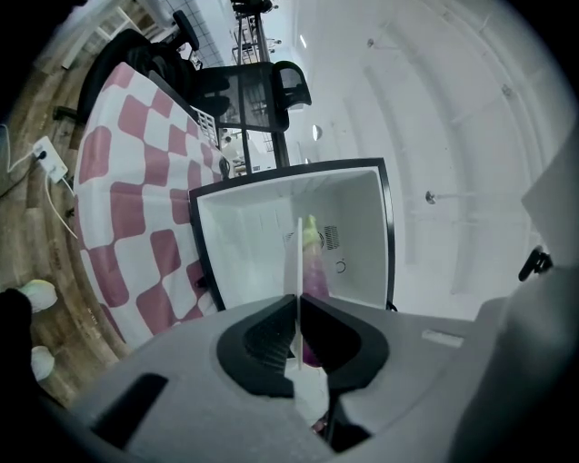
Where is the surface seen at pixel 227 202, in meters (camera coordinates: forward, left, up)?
(0.380, 0.182, 0.084)

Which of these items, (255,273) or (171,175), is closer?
(171,175)

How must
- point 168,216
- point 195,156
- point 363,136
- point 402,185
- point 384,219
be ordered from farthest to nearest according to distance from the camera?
point 363,136 → point 402,185 → point 195,156 → point 384,219 → point 168,216

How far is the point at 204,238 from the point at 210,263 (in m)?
0.063

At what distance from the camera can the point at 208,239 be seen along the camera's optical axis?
301mm

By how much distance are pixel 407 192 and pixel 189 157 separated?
3738 mm

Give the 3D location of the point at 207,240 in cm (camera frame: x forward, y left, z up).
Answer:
(29.9, 19.4, -2.1)

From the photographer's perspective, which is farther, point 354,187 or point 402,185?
point 402,185

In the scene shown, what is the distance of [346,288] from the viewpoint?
0.466 metres

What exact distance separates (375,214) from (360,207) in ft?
0.208

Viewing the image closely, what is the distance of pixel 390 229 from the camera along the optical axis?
290mm

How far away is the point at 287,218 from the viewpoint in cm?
50.0

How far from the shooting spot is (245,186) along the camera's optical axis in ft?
0.919

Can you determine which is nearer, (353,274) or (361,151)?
(353,274)

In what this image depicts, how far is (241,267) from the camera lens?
46.2cm

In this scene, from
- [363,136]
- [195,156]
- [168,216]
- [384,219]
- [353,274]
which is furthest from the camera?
[363,136]

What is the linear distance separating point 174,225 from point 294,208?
1.212ft

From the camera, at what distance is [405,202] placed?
256.8 cm

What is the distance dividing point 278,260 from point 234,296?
0.211 meters

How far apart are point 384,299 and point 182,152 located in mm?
678

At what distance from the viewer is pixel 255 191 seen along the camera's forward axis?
1.050 ft

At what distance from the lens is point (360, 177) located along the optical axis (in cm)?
31.2

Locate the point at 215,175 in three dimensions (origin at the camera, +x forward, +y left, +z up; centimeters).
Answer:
(46.1, 27.8, 21.1)
